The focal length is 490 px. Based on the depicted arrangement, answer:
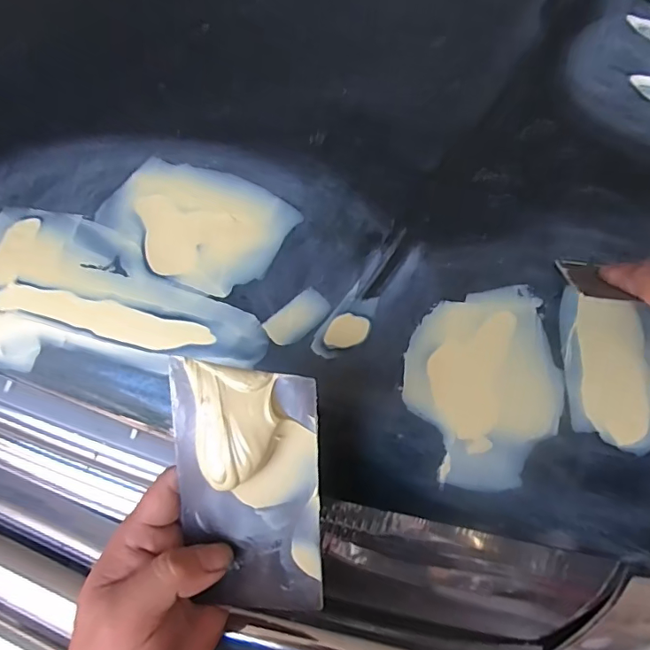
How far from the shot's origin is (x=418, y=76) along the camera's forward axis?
44.1cm

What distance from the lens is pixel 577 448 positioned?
0.303 metres

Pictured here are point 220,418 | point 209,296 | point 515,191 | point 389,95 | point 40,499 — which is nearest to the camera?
point 220,418

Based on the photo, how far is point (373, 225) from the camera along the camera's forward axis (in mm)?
360

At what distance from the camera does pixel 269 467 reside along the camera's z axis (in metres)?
0.253

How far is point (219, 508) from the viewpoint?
0.862 feet

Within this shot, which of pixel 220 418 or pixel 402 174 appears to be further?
pixel 402 174

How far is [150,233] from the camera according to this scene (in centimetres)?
36.6

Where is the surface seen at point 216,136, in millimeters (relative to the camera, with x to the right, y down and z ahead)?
(-89, -154, 404)

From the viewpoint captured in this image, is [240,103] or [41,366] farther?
[240,103]

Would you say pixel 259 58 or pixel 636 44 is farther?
pixel 636 44

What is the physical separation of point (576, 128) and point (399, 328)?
0.823 ft

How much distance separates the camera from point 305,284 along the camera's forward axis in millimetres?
343

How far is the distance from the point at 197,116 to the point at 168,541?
1.069 feet

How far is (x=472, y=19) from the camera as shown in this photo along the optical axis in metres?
0.474

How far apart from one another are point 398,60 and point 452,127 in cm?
9.3

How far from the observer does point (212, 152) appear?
0.398 metres

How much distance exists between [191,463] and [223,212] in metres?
0.195

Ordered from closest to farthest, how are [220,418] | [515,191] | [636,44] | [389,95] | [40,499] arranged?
[220,418]
[515,191]
[389,95]
[636,44]
[40,499]

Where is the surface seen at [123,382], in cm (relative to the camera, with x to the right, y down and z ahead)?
(-14.0, 4.0, 34.4)

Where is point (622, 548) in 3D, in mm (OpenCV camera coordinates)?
(184, 139, 307)

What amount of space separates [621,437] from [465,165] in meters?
0.227

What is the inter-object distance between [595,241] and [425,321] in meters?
0.146
